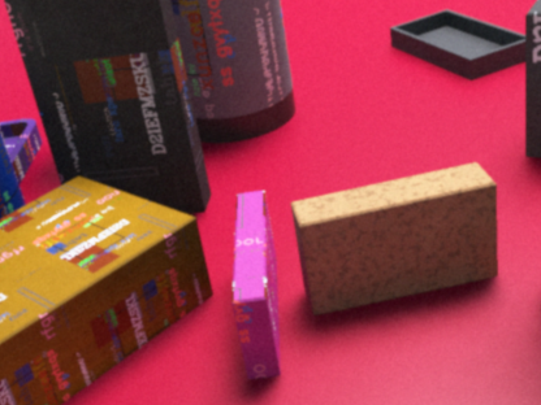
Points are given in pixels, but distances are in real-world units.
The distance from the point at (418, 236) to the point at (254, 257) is 6.2 centimetres.
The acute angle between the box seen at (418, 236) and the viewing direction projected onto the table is 85°.
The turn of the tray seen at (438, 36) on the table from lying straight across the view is 65°.
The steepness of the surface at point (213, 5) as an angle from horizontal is 90°.
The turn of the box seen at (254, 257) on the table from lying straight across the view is 89°.
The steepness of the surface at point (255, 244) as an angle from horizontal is 0°.
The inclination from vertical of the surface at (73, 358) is 0°.
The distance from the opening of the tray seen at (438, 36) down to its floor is 1.0 centimetres.
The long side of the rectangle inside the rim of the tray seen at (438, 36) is 8.0 centimetres.
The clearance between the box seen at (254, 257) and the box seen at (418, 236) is 1.1 centimetres.
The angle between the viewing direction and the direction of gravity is 61°.
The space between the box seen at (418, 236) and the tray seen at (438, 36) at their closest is 17.9 centimetres.
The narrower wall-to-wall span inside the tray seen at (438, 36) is 3.9 centimetres.
